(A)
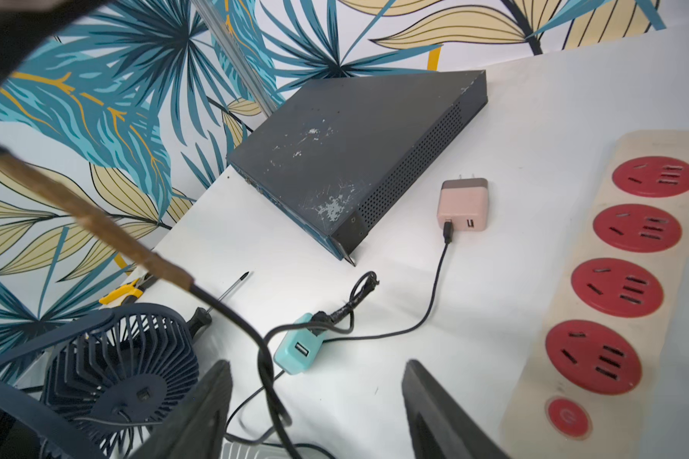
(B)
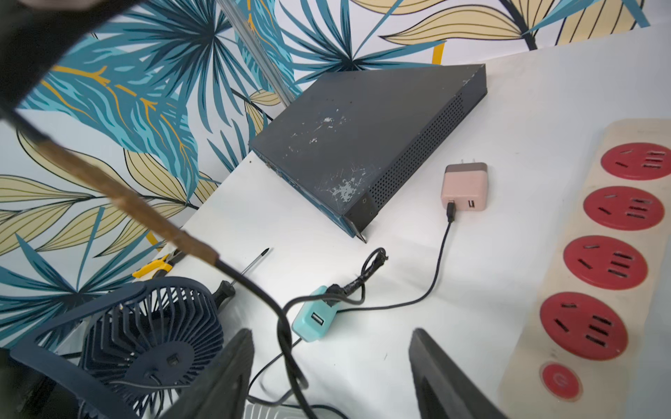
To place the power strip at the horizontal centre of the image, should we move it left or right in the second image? Left
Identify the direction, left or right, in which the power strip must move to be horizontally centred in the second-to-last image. Left
